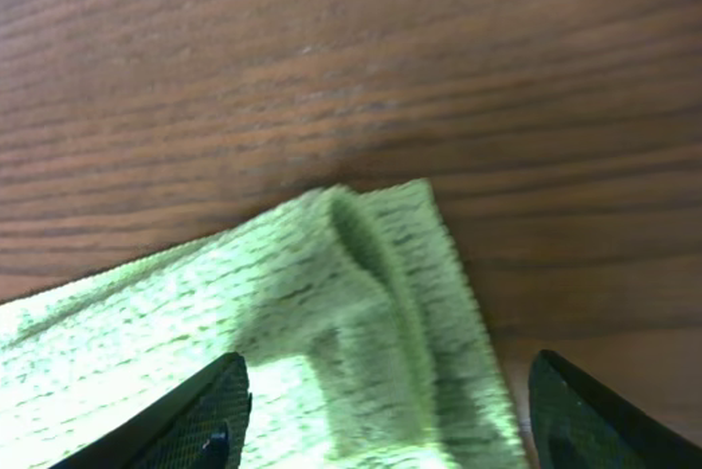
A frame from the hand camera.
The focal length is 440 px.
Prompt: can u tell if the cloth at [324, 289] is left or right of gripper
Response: To bring the tool in line with the cloth, nudge it left.

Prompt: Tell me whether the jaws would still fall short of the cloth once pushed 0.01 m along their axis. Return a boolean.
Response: true

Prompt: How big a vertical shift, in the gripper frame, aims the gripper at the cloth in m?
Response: Measured in the wrist cam image, the cloth's vertical distance from the end effector's aim line is 0.01 m up.

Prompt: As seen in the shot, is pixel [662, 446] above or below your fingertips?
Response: Pixel [662, 446] appears below the fingertips in the shot.

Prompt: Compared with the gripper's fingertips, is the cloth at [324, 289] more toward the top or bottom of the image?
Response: The cloth at [324, 289] is nearer the top of the image than the gripper's fingertips.

